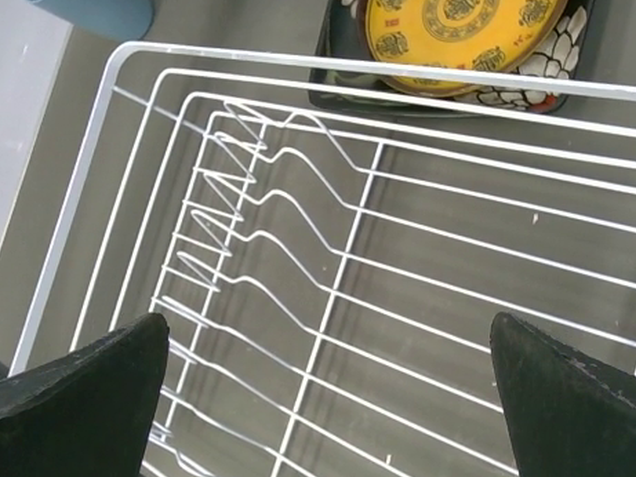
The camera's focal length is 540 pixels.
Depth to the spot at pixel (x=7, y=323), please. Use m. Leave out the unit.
0.625
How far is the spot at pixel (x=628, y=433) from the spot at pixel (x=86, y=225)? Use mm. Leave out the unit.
580
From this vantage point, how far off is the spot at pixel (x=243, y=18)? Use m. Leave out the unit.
0.508
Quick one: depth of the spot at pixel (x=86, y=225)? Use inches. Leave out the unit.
22.8
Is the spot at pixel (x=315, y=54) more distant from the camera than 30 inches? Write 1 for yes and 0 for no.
0
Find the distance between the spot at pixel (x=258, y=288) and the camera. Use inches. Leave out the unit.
17.4
